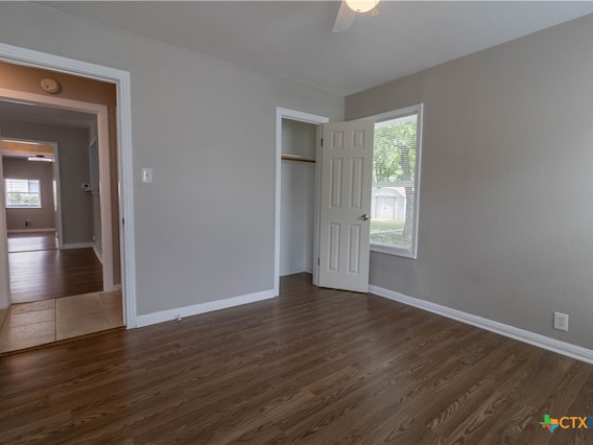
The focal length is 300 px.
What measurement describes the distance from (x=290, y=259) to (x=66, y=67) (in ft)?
10.9

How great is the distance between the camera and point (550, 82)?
2.32m

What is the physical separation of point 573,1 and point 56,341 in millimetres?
4465

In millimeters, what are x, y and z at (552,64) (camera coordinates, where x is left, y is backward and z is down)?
(-1975, -2309, -1219)

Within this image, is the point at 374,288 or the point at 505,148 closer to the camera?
the point at 505,148

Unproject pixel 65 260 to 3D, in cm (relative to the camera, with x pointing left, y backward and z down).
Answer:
(398, -512, 66)

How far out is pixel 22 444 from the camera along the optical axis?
1384 millimetres

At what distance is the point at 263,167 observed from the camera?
3313mm

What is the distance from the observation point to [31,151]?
7047 mm

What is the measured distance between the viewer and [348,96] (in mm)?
3938

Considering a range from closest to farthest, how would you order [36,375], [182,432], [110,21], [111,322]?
[182,432] < [36,375] < [110,21] < [111,322]

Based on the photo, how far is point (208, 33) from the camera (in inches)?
97.1

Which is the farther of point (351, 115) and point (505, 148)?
point (351, 115)

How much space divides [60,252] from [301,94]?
18.3ft

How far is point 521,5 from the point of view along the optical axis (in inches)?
80.9

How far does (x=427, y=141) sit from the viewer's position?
10.3 feet

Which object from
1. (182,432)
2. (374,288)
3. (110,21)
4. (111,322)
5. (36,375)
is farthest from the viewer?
(374,288)

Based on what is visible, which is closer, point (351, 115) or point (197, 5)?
point (197, 5)

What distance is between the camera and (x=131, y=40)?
2460 mm

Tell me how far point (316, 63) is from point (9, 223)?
10.5 meters

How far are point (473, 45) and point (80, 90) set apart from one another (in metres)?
4.02

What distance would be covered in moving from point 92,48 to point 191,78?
2.51ft

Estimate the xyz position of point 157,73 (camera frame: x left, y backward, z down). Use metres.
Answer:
(1.22, -2.60, -1.30)
